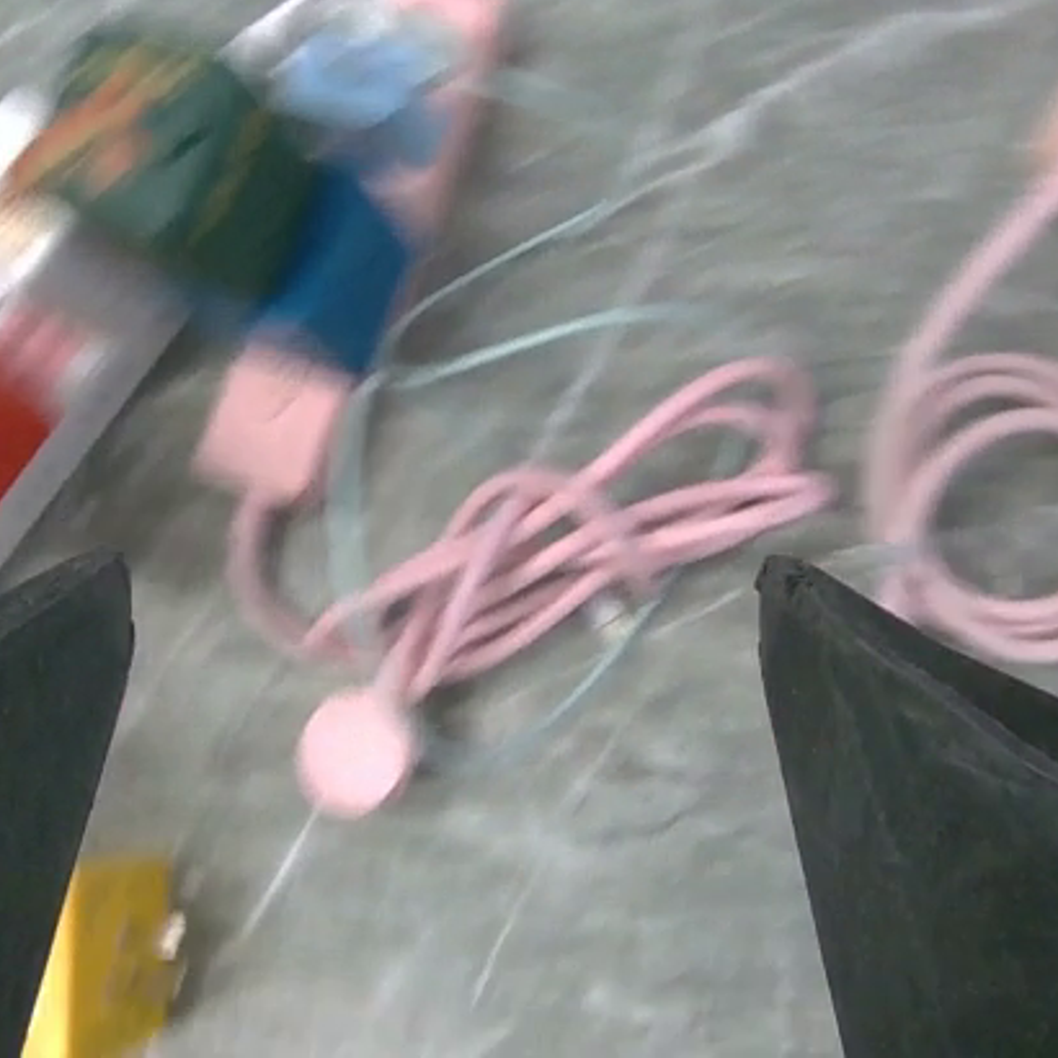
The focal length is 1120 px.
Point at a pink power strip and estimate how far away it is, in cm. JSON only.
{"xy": [282, 393], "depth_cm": 39.4}
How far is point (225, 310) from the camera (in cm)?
34.1
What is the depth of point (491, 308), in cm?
41.5
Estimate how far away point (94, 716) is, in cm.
13.6
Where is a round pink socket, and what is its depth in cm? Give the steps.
Position in the image: (352, 754)
Opposite edges: (310, 797), (398, 709)
Size in pixels = √((398 − 310)² + (797 − 709)²) = 124 px
Real size ≈ 3.9 cm
Distance = focal length × real size / size in pixels = 1120 × 3.9 / 124 = 35.2 cm
